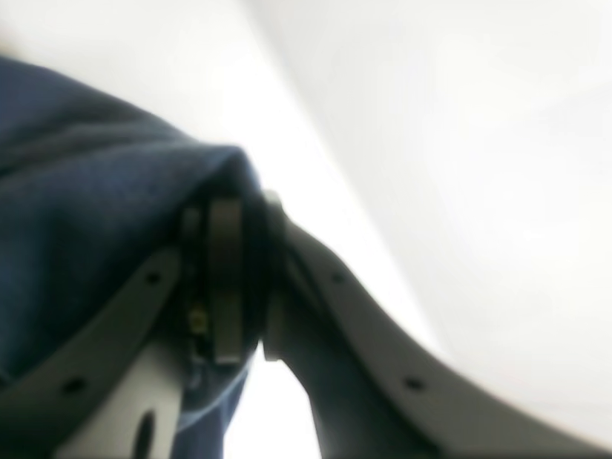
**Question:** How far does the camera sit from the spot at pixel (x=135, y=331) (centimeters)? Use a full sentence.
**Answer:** The camera depth at the spot at pixel (x=135, y=331) is 7 cm.

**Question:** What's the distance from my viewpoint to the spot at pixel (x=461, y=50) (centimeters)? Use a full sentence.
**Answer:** The spot at pixel (x=461, y=50) has a depth from the camera of 47 cm.

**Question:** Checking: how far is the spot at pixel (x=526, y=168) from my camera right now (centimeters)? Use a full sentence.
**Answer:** Measured from the camera, the spot at pixel (x=526, y=168) is 50 cm away.

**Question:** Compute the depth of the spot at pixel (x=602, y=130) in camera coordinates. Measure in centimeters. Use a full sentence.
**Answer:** The spot at pixel (x=602, y=130) sits 47 cm from the camera.

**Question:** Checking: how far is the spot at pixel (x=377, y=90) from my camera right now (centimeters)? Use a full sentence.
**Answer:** Seen from the camera, the spot at pixel (x=377, y=90) lies at a depth of 51 cm.

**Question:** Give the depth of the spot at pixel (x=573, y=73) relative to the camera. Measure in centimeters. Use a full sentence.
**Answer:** The range from the camera to the spot at pixel (x=573, y=73) is 46 cm.

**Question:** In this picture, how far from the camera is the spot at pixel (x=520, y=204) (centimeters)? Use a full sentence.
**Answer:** The camera sees the spot at pixel (x=520, y=204) at a depth of 52 cm.

